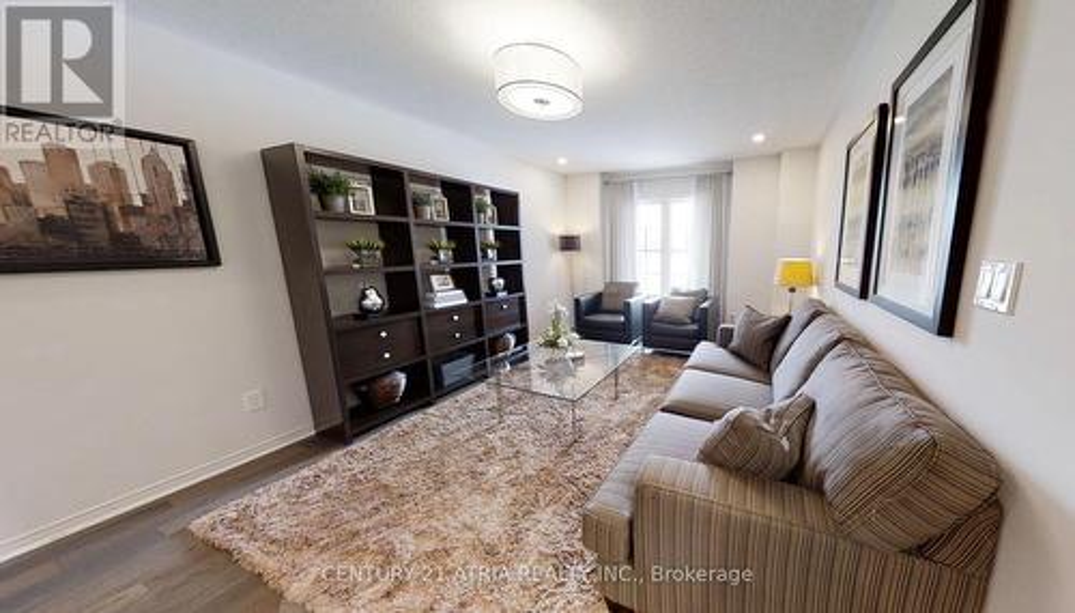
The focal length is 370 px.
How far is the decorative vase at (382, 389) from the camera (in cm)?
260.4
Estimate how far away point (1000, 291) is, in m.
0.81
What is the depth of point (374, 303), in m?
2.54
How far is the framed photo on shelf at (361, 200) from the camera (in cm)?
251.6
